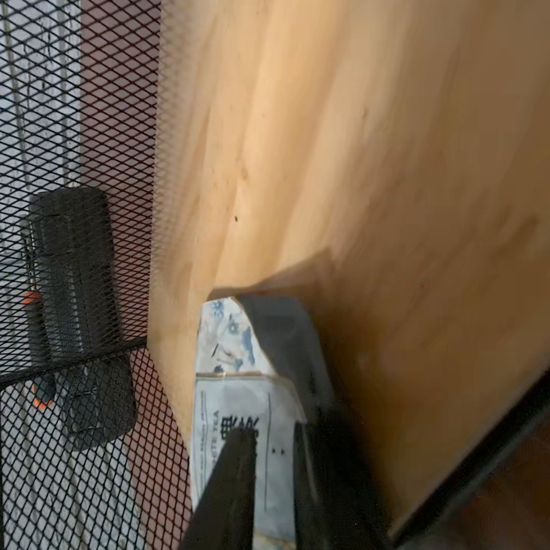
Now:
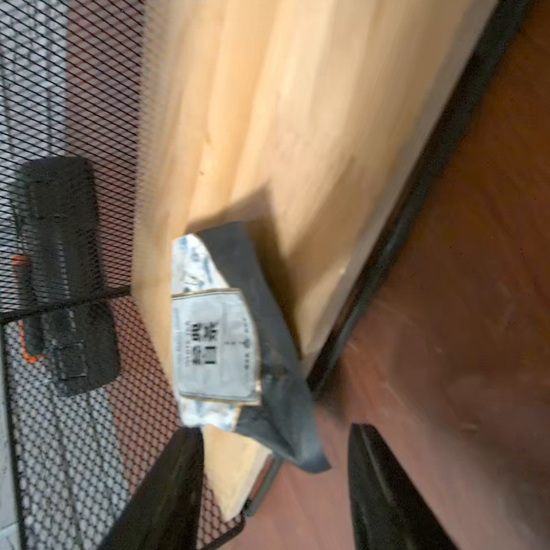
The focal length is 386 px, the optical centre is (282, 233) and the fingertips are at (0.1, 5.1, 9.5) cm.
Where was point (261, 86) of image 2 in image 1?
[332, 101]
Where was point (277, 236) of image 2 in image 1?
[360, 323]
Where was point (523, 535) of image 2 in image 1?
out of view
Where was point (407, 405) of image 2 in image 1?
out of view
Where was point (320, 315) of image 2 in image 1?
[431, 448]
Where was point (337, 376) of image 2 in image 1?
[464, 533]
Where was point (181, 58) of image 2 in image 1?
[207, 68]
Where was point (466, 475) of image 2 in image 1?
out of view
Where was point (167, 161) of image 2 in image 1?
[190, 200]
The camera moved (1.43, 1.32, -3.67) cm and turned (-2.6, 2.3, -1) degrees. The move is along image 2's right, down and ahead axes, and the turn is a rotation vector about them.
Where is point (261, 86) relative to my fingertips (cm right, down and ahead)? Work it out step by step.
Match in image 1: (332, 101)
Lens distortion: small
With the camera's turn undone = (332, 101) rotated by (2.6, -2.3, 1) degrees = (319, 83)
Parallax in x = 319 - 261 = 58 px
Pixels from centre = 319 - 282 = 37 px
Depth = (focal length * move right - pixels from centre * move ahead) / parallax = (386 * 1.43 - 37 * (-3.67)) / 58 = (551.98 - (-135.79)) / 58 = 687.77 / 58 = 11.9 cm
Right of the camera ~ -0.6 cm
Down from the camera ~ -4.2 cm
From the fingertips = (right, down, depth) - fingertips = (-0.6, -4.2, 11.9) - (0.1, 5.1, 9.5) = (-0.7, -9.3, 2.4) cm
Between the fingers? no
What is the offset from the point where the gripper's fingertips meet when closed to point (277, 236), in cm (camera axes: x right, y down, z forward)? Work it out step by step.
Match in image 1: (360, 323)
Lens distortion: small
With the camera's turn undone = (360, 323) rotated by (2.6, -2.3, 1) degrees = (342, 305)
Parallax in y = 305 - 236 = 69 px
Pixels from centre = 305 - 233 = 72 px
Depth = (focal length * move down - pixels from centre * move ahead) / parallax = (386 * 1.32 - 72 * (-3.67)) / 69 = (509.52 - (-264.24)) / 69 = 773.76 / 69 = 11.2 cm
Right of the camera = (x - centre x) * depth / focal length = (277 - 282) * 11.2 / 386 = -0.1 cm
Down from the camera = (y - centre y) * depth / focal length = (236 - 233) * 11.2 / 386 = 0.1 cm
From the fingertips = (right, down, depth) - fingertips = (-0.1, 0.1, 11.2) - (0.1, 5.1, 9.5) = (-0.2, -5.0, 1.7) cm
Between the fingers? no
